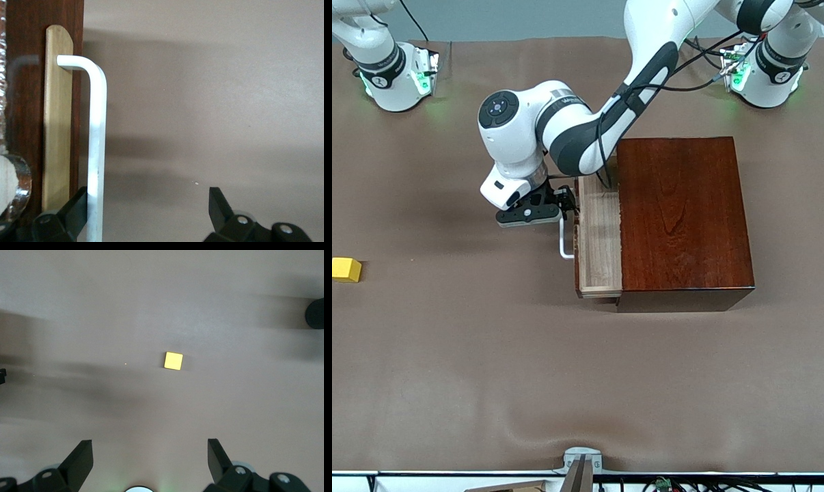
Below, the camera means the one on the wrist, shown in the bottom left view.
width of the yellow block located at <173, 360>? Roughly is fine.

Roughly 5 cm.

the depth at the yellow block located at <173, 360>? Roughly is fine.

60 cm or so.

